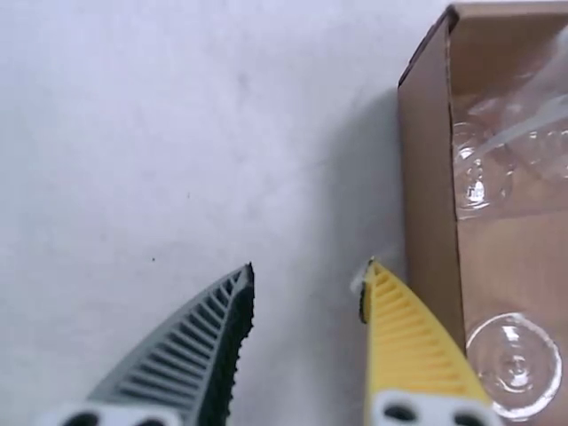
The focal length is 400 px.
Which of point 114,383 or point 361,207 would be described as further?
point 361,207

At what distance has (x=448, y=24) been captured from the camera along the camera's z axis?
0.122 meters

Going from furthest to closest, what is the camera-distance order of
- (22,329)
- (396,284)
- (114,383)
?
(22,329) → (396,284) → (114,383)

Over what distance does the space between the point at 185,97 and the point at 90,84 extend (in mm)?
39

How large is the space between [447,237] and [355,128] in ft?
0.223

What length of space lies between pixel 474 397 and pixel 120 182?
142mm

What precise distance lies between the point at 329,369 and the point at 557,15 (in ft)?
0.480

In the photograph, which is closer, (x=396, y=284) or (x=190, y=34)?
(x=396, y=284)

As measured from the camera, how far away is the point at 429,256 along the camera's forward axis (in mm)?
137

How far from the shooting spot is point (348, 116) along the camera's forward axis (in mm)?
170

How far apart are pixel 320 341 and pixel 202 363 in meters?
0.085

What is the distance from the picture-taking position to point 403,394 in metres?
0.081

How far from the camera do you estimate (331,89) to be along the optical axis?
0.171 m

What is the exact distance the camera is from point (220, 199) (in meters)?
0.167

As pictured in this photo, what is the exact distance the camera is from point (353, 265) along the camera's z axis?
0.167 m

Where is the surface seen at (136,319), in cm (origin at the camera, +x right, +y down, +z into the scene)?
(-5.6, 4.4, 16.3)

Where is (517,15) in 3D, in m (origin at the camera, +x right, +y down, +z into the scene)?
(0.073, -0.058, 0.121)

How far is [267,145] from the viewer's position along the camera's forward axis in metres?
0.168

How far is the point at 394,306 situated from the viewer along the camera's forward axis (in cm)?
11.3

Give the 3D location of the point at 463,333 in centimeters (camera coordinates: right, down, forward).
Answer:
(5.1, 3.4, 11.0)

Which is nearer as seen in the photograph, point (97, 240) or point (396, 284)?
point (396, 284)

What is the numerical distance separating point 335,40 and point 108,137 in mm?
103

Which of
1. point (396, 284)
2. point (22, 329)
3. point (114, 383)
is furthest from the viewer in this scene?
point (22, 329)
